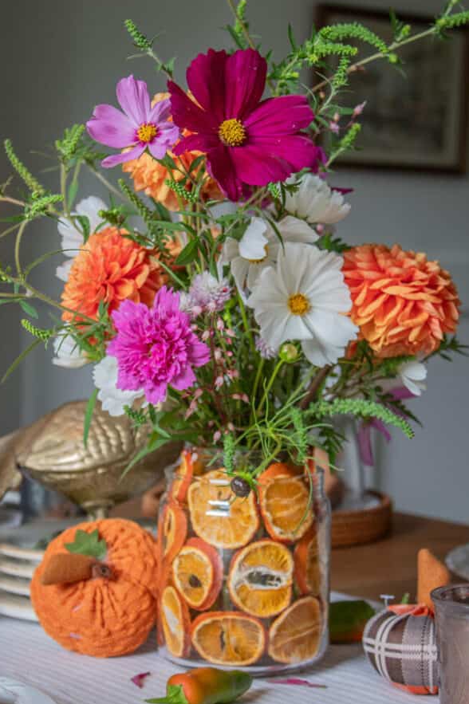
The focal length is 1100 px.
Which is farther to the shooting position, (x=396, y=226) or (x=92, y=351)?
(x=396, y=226)

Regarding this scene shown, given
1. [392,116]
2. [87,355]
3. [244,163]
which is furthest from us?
[392,116]

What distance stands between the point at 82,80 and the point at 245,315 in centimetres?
256

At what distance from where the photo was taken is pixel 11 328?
131 inches

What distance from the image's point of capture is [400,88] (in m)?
3.05

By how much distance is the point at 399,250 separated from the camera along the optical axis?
0.77 meters

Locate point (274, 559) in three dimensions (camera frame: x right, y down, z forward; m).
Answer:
(0.03, 0.15, 0.80)

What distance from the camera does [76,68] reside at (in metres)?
3.21

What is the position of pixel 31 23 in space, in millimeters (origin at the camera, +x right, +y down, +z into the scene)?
(-608, -984, 3259)

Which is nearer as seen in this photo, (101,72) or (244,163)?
(244,163)

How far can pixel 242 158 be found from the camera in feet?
2.31

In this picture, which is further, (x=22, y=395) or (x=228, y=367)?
(x=22, y=395)

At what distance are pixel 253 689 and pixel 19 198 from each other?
8.36 ft

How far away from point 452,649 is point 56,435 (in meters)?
0.47

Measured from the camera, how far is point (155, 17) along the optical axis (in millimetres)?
3031

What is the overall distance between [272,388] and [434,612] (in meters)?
0.20

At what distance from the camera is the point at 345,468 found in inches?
51.8

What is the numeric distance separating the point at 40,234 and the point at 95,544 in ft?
8.16

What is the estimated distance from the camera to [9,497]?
149cm

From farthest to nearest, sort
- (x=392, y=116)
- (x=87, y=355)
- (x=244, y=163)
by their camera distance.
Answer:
1. (x=392, y=116)
2. (x=87, y=355)
3. (x=244, y=163)

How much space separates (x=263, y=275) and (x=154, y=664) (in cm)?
32

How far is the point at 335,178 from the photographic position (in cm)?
301

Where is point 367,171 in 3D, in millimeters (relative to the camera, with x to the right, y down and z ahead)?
(369, -501, 3038)
